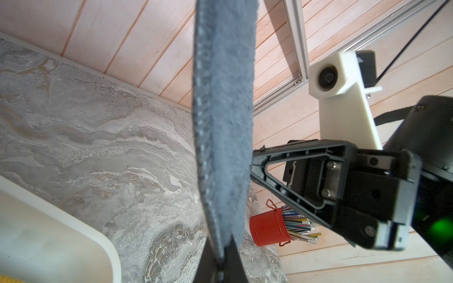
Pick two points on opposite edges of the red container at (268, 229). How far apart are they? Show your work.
True size ≈ 10.9 cm
Opposite edges: (250, 231), (283, 220)
Size in the image = √((283 - 250)² + (231 - 220)²) = 35 px
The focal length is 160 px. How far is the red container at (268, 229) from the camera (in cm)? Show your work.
Distance = focal length × true size / size in the image = 160 × 10.9 / 35 = 49.8 cm
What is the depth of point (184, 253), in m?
0.296
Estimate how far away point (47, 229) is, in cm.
15.1
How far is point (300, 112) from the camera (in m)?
0.650
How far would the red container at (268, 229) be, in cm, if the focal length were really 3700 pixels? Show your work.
Distance = focal length × true size / size in the image = 3700 × 10.9 / 35 = 1152.3 cm
